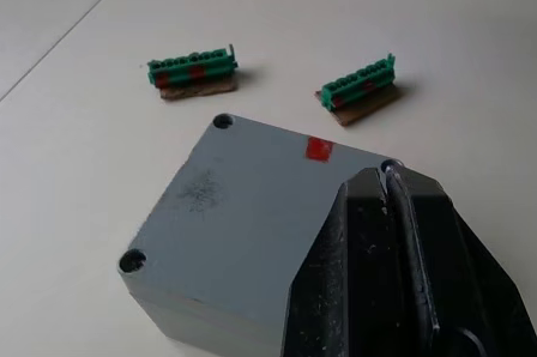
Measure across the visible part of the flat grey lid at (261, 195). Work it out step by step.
True size ≈ 7.1 cm
Edge pixels: (192, 311), (299, 133)
Apparent size = sqrt((299 - 192)^2 + (311 - 133)^2) = 208 px
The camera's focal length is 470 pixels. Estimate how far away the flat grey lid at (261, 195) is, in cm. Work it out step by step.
Depth = focal length * true size / apparent size = 470 * 7.1 / 208 = 16.0 cm
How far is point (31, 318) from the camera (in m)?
0.184
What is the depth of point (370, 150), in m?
0.249
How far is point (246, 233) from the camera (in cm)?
15.1
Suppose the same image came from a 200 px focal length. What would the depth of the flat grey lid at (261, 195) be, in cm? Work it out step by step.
Depth = focal length * true size / apparent size = 200 * 7.1 / 208 = 6.8 cm
